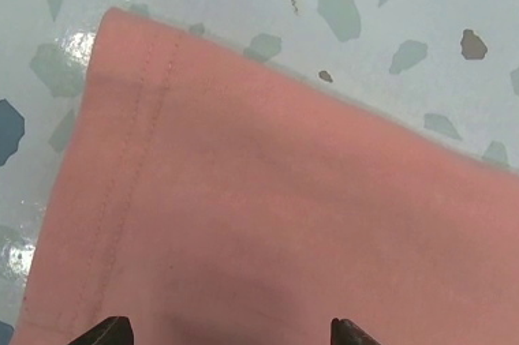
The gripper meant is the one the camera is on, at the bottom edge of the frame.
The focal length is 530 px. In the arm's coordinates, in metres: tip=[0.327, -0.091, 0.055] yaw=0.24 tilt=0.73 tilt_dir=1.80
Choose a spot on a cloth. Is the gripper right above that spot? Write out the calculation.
Cloth: at (232, 209)
Spot straight below the gripper: (232, 297)
Gap right in the picture ≈ 0.000 m
Gap up in the picture ≈ 0.032 m
Picture right, in the arm's axes = (cos(yaw), sin(yaw)) = (cos(0.24), sin(0.24)) = (0.971, 0.238)
Picture up, in the arm's axes = (-sin(yaw), cos(yaw)) = (-0.238, 0.971)
Move = gap right * picture right + gap up * picture up = 0.000 * (0.971, 0.238) + 0.032 * (-0.238, 0.971) = (-0.008, 0.031) m
New position = tip + move = (0.327, -0.091) + (-0.008, 0.031) = (0.319, -0.060) m
Distance to move = sqrt((-0.008)^2 + 0.031^2) = 0.032 m
Lined up (within 0.02 m)? 0.032 >= 0.02, so no
